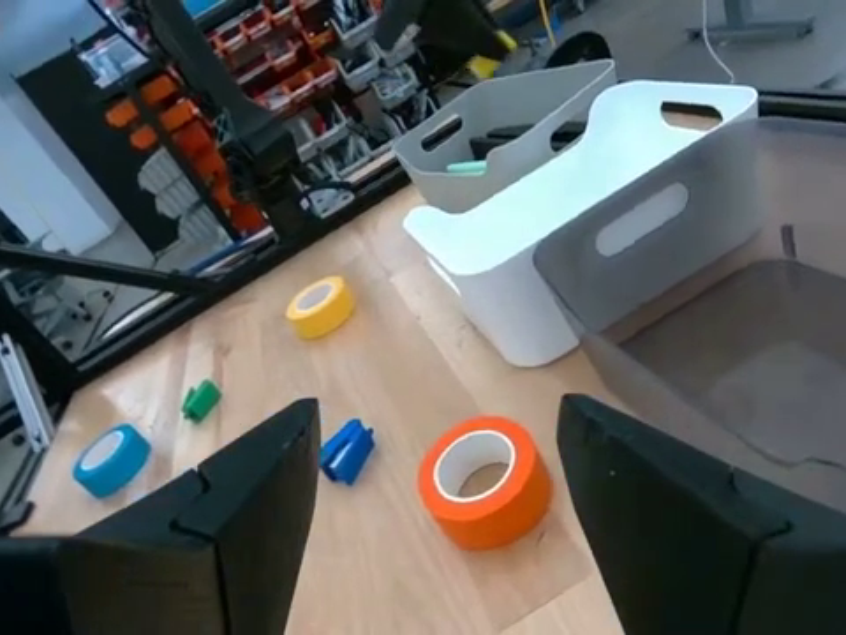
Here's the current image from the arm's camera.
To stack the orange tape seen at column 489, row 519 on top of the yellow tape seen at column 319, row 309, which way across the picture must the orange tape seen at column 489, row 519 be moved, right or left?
left

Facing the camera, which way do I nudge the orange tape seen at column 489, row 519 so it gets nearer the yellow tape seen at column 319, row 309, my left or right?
right

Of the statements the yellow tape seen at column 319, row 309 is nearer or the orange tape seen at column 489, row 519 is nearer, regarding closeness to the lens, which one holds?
the orange tape is nearer

